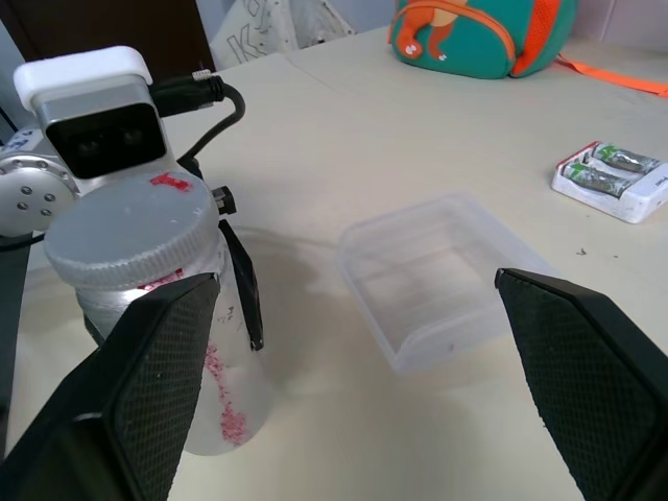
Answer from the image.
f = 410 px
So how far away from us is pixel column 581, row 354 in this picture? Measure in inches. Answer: 3 inches.
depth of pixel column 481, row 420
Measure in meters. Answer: 0.21 meters.
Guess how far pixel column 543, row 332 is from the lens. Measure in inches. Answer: 3 inches.
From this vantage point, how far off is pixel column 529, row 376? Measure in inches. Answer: 3 inches.
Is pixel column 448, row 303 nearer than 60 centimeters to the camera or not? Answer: Yes.
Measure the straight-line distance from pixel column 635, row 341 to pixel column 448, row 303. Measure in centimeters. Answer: 21 centimeters.
